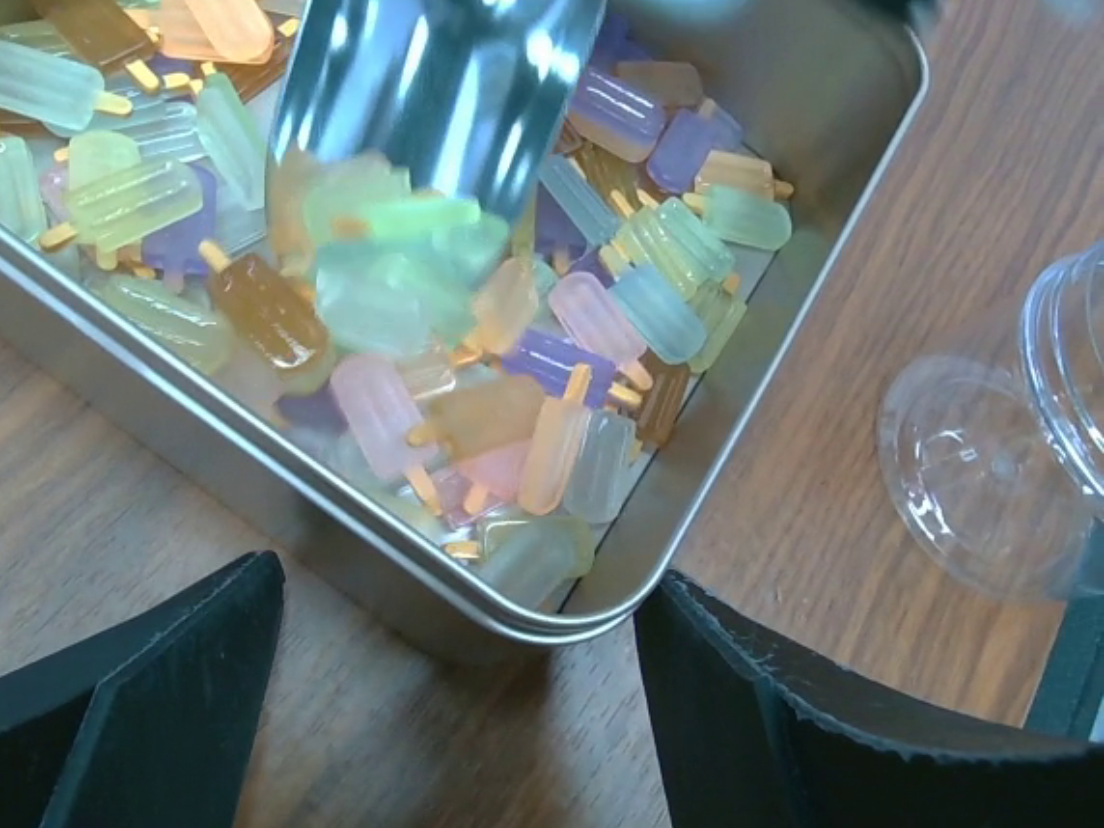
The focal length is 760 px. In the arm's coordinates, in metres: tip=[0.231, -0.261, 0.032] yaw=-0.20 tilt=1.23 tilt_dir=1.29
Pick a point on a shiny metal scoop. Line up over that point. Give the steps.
Shiny metal scoop: pixel (450, 78)
Going straight down, the gripper lands at: (440, 596)
Error right in the picture ≈ -0.006 m
Error up in the picture ≈ 0.120 m
Picture right, in the arm's axes = (cos(yaw), sin(yaw)) = (cos(-0.20), sin(-0.20)) = (0.980, -0.199)
Picture up, in the arm's axes = (-sin(yaw), cos(yaw)) = (0.199, 0.980)
Move = error right × picture right + error up × picture up = -0.006 × (0.980, -0.199) + 0.120 × (0.199, 0.980) = (0.018, 0.119) m
New position = tip + move = (0.231, -0.261) + (0.018, 0.119) = (0.249, -0.142) m
Length of the move = √(0.018² + 0.119²) = 0.120 m
Lined up before the move (within 0.02 m)? 0.120 ≥ 0.02, so no
